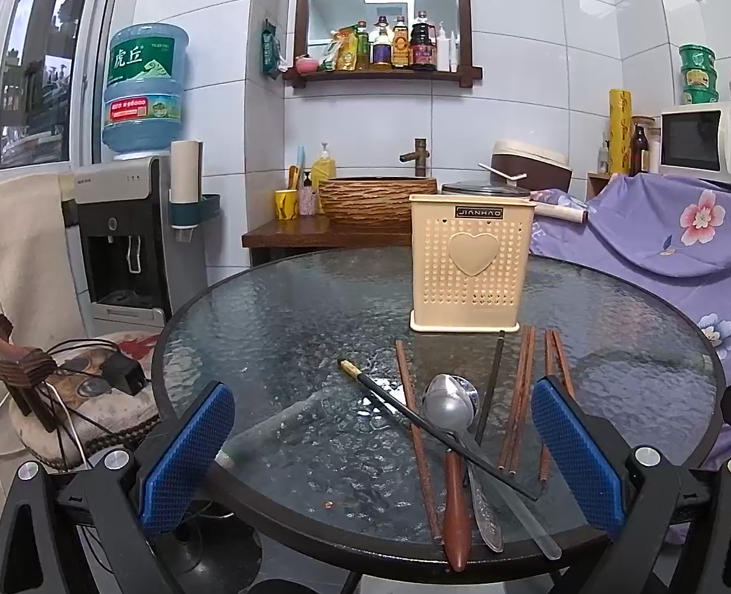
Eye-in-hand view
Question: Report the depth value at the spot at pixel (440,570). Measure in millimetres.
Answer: about 160 millimetres

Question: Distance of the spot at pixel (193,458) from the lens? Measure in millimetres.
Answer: about 86 millimetres

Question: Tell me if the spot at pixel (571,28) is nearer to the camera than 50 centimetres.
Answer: no

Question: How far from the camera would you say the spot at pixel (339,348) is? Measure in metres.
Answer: about 0.407 metres

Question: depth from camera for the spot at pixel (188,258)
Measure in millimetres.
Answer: about 1036 millimetres

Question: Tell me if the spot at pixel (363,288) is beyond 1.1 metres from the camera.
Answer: no

